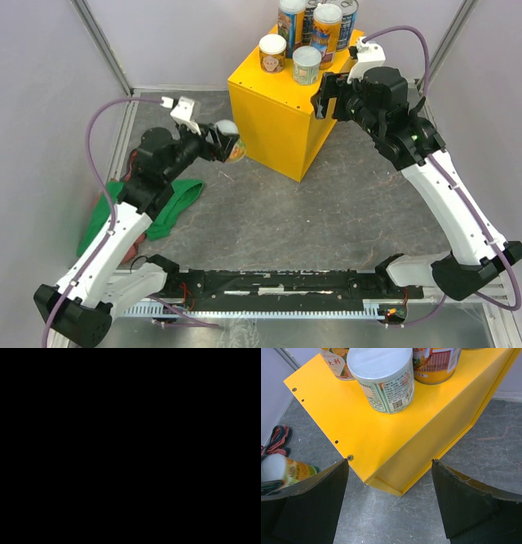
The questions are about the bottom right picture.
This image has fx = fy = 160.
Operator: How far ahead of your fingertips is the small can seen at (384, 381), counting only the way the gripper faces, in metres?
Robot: 0.06 m
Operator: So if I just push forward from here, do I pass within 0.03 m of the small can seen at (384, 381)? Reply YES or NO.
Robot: NO
